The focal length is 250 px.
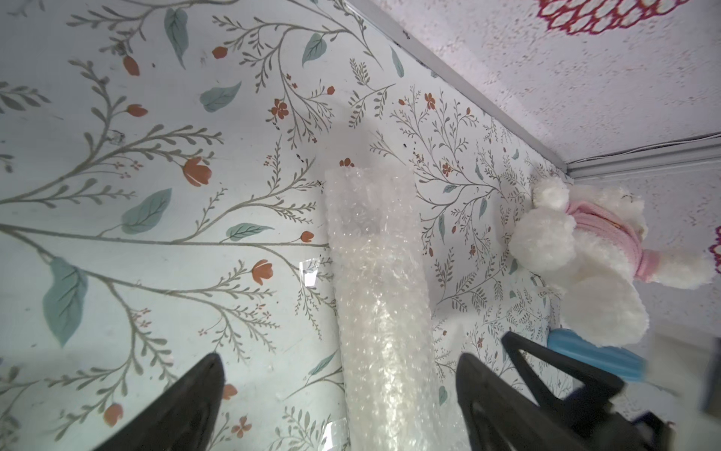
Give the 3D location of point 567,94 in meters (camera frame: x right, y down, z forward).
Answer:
(0.335, -0.179, 0.372)

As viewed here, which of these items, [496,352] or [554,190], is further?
[554,190]

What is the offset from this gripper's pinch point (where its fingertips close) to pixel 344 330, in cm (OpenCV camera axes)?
(0.1, 2.7, 10.0)

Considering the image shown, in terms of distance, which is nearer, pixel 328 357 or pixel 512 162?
pixel 328 357

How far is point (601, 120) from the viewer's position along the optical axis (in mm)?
420

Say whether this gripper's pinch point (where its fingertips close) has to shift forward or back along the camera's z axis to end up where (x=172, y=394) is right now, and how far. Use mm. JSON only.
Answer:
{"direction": "back", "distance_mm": 22}

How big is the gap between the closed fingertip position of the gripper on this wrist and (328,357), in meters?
0.12

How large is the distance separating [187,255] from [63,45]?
0.12 meters

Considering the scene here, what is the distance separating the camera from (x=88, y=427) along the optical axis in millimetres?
130

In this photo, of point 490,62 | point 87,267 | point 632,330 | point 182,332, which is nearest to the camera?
point 87,267

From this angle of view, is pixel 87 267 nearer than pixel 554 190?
Yes

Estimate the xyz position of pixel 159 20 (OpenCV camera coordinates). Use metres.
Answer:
(-0.111, -0.115, 0.152)

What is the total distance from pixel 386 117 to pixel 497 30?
181 mm

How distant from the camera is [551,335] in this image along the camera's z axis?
0.45 metres

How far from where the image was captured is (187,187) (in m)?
0.16

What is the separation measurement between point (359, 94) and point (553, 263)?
312 mm

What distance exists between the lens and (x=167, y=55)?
0.504 feet

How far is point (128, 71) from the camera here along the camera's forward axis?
143mm

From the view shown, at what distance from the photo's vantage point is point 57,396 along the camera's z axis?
0.12 metres

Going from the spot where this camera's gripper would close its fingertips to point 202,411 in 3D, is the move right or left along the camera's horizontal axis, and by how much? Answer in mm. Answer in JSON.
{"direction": "left", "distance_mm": 45}

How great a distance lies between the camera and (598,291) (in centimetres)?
30.2

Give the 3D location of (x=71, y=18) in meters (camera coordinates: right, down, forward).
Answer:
(-0.142, -0.101, 0.132)

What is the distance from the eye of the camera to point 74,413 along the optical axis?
12.7 cm

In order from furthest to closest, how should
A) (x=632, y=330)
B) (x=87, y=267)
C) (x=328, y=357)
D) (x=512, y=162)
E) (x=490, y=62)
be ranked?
(x=512, y=162) > (x=490, y=62) > (x=632, y=330) > (x=328, y=357) > (x=87, y=267)

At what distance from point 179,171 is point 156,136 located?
0.02m

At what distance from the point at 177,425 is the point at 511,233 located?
42.7 cm

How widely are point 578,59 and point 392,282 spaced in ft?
1.21
